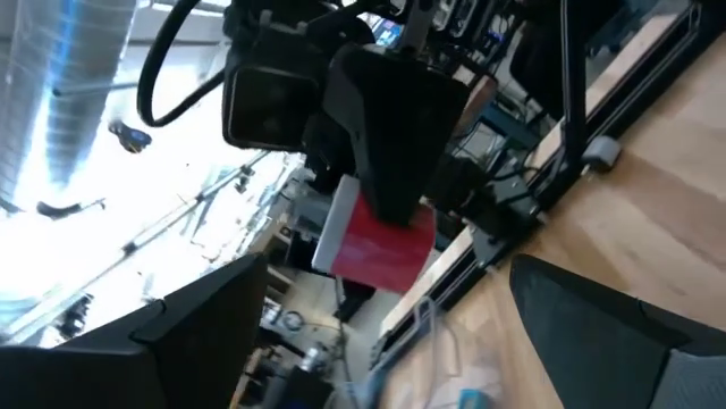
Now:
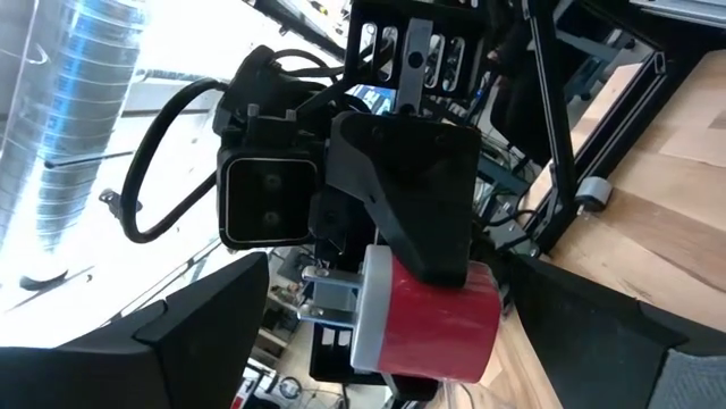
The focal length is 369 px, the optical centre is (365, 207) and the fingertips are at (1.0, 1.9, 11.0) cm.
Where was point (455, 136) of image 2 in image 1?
[443, 87]
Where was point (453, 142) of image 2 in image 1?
[440, 92]
